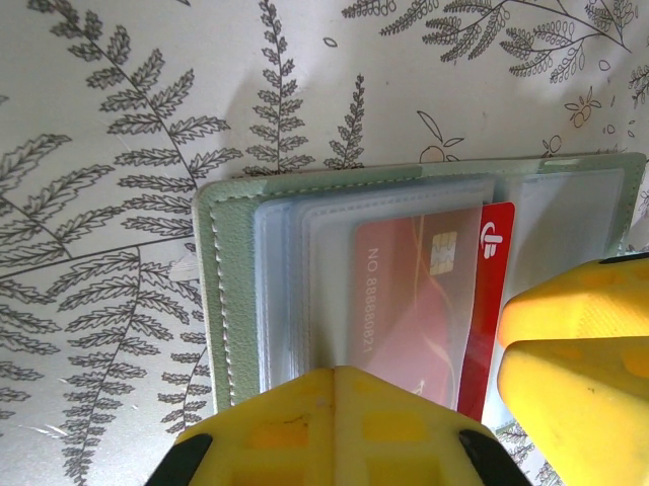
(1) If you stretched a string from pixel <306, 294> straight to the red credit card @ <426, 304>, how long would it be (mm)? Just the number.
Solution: 36
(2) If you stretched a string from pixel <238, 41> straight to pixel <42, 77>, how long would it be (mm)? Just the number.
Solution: 34
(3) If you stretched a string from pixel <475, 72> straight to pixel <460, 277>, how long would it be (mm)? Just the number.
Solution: 55
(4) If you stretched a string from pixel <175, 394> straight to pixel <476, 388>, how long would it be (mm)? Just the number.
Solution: 91
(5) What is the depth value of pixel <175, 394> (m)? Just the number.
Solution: 0.091
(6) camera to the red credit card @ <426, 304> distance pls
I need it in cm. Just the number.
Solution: 10.4
